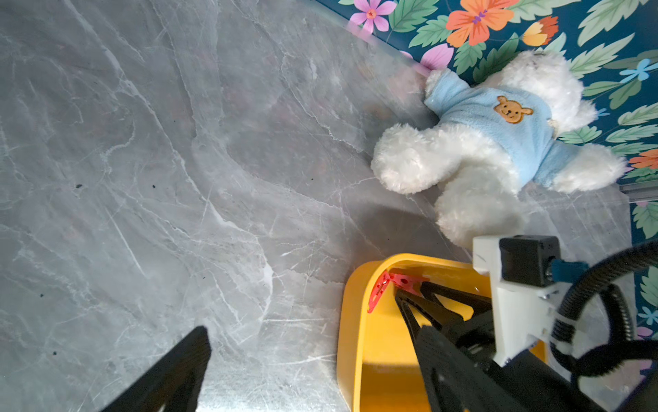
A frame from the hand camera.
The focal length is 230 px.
Moving the white plush bear which way, right or left, would make it more off-centre in the picture?
right

After a quarter turn to the left, which edge would the white plush bear be closer to, the bottom or top?
top

With scissors working up from the picture's bottom, which of the white plush bear or the red clothespin do they reach first?
the red clothespin

In standard image coordinates, where y grows downward, which of the white plush bear or the red clothespin has the smaller y value?
the white plush bear

